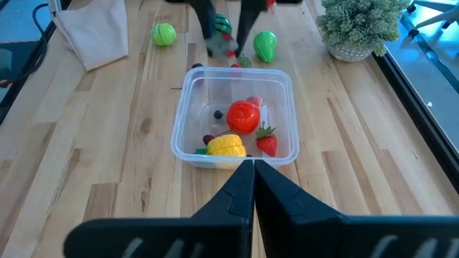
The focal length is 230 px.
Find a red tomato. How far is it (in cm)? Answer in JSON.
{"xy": [242, 117], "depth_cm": 36.7}
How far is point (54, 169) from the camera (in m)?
0.353
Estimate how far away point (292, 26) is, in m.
0.569
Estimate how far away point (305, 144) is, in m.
0.383
